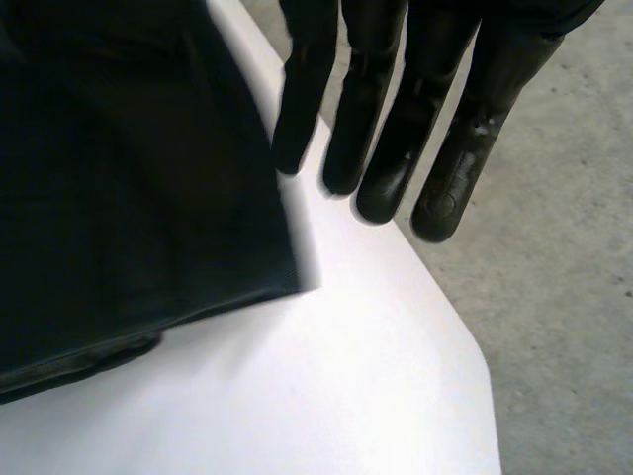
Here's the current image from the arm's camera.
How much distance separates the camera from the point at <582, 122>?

48.3 centimeters, roughly.

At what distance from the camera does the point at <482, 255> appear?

Estimated at 56.7 centimeters.

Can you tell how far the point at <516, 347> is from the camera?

59.0 centimeters from the camera.

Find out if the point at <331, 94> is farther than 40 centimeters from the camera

Yes.

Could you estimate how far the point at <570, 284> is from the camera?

It's about 54.0 centimeters away.

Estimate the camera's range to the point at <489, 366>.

It's 62.2 centimeters away.

